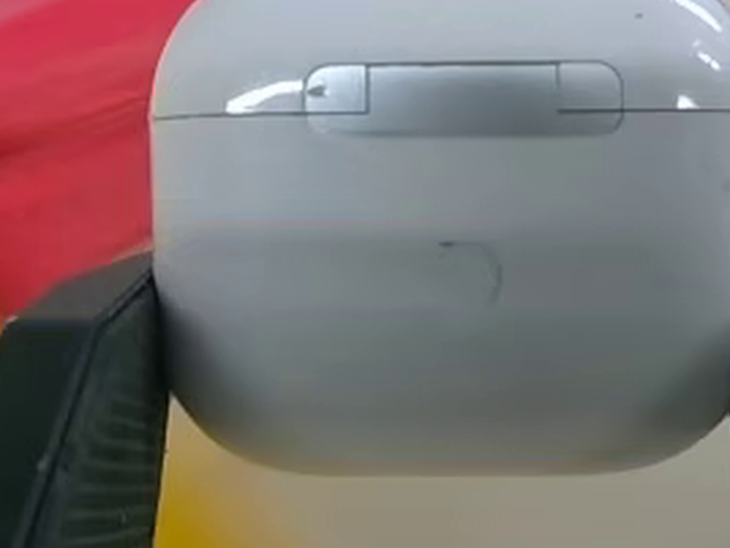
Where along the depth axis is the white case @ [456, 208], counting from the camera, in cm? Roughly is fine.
8

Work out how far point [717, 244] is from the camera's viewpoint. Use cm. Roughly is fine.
8

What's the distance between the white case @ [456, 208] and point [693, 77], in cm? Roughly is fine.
2

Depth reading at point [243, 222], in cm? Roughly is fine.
9

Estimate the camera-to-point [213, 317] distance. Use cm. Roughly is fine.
9

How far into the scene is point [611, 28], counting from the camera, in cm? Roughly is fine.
8

